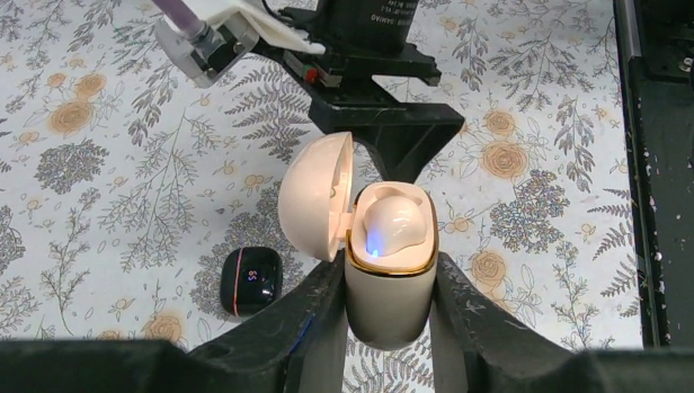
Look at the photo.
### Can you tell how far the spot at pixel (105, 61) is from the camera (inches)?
Approximately 20.8 in.

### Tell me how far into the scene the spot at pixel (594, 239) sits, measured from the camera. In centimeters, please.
I'd say 37.1 cm.

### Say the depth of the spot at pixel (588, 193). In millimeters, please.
Estimated at 393 mm.

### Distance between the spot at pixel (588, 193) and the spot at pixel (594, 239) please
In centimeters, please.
I'd say 4.4 cm.

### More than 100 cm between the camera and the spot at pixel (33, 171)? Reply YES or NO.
NO.

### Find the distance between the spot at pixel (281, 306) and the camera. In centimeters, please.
Estimated at 9.9 cm.

